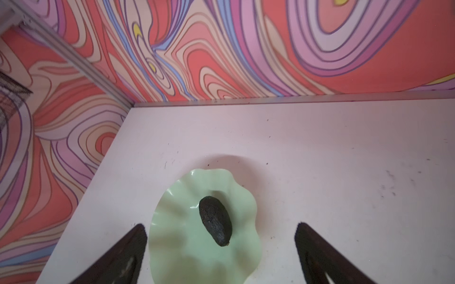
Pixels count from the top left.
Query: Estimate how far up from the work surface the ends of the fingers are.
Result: ~261 mm.
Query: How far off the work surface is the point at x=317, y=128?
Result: ~0 mm.
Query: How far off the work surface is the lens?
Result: ~360 mm.
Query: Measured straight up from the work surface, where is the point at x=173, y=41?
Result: ~182 mm.
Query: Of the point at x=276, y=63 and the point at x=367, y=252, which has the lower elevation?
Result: The point at x=367, y=252.
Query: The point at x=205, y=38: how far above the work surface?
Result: ~172 mm.
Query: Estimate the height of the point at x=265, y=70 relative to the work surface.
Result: ~69 mm.
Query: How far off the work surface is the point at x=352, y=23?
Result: ~138 mm.
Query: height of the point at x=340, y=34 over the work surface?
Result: ~124 mm.
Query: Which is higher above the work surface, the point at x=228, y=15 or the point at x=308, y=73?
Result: The point at x=228, y=15.
